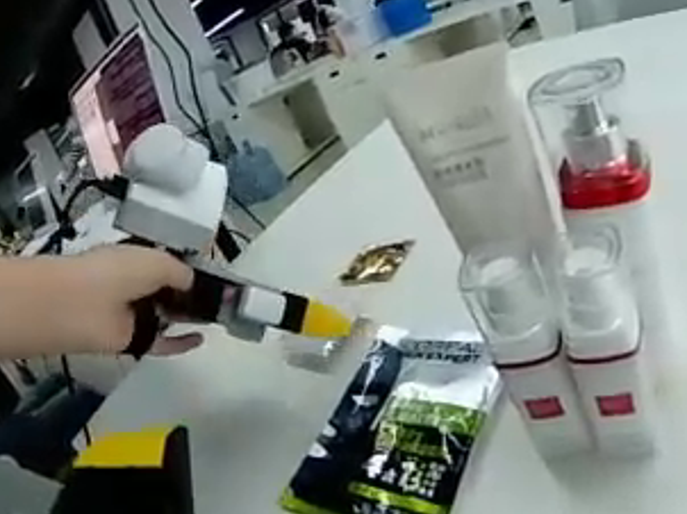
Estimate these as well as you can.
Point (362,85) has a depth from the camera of 2773 mm.
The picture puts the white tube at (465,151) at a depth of 187 mm.
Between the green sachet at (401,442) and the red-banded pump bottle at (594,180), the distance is 188 mm.
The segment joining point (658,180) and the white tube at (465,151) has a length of 261 mm.
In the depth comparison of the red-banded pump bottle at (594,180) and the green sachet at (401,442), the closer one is the red-banded pump bottle.
